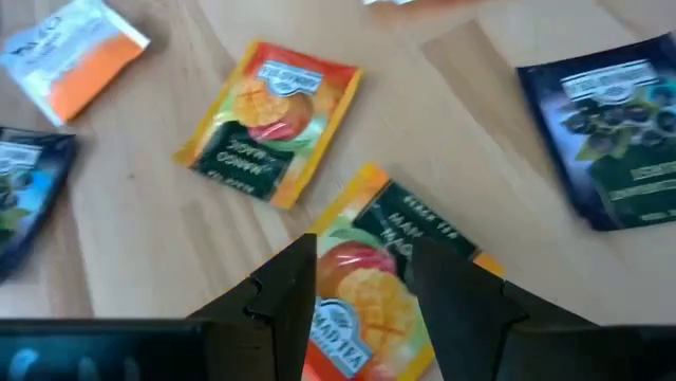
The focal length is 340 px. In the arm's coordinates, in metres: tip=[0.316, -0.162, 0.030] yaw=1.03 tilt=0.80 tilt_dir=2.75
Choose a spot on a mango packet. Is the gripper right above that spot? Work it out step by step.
Mango packet: at (363, 286)
Spot straight below the gripper: (376, 269)
Gap right in the image ≈ -0.006 m
Gap up in the image ≈ -0.006 m
Image right, in the arm's axes = (cos(yaw), sin(yaw)) = (cos(1.03), sin(1.03)) = (0.515, 0.857)
Image up, in the arm's axes = (-sin(yaw), cos(yaw)) = (-0.857, 0.515)
Move = gap right × image right + gap up × image up = -0.006 × (0.515, 0.857) + (-0.006) × (-0.857, 0.515) = (0.002, -0.008) m
Goal = tip + move = (0.316, -0.162) + (0.002, -0.008) = (0.318, -0.170) m
Distance to move = √(0.002² + (-0.008)²) = 0.008 m
Lined up (within 0.02 m)? 0.008 < 0.02, so yes
